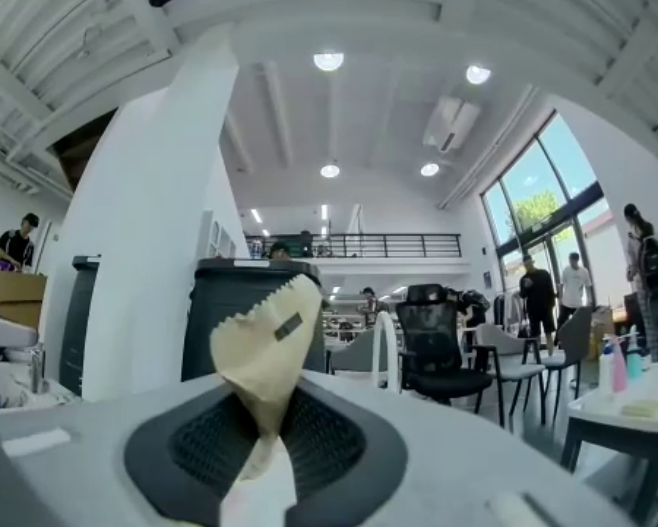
Let me know the depth of pixel (255, 230). No need to be exact.
Answer:
Approximately 21ft.
Which is the far one, pixel (377, 278) or pixel (357, 113)?
Answer:
Pixel (377, 278).
depth from camera for pixel (168, 341)
No need to be exact.
Answer:
Approximately 2ft.
For pixel (383, 75) and pixel (290, 166), whose distance to the camera is larger?
Answer:
Pixel (290, 166).
How far off is pixel (239, 183) from whoever took this picture? No need to be exact.
Answer:
Approximately 19ft.
Judging from the image, how far is pixel (255, 230) from pixel (290, 166)? No need to be exact.
Answer:
Approximately 7ft.
distance pixel (377, 278) and pixel (168, 341)
No need to be exact.
Answer:
Approximately 19ft.
